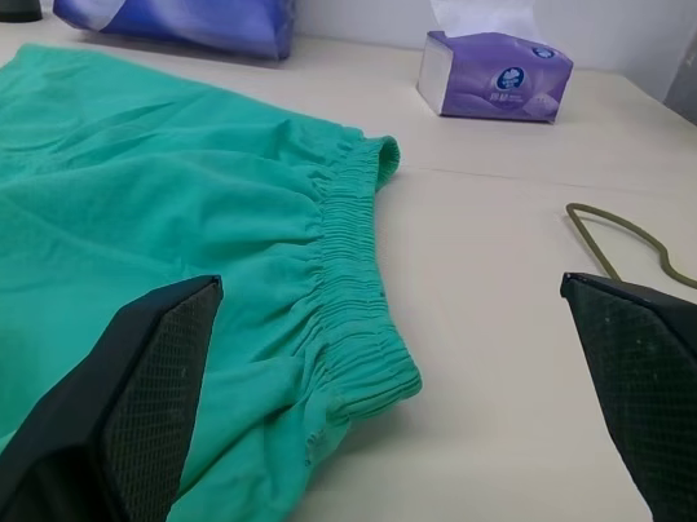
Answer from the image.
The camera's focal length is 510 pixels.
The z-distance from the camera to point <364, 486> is 15.6 cm.
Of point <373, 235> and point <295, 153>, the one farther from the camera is point <295, 153>.
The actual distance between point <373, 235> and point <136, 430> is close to 19.8 cm.
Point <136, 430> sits 6.5 cm from the camera.
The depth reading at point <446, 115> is 49.0 cm.
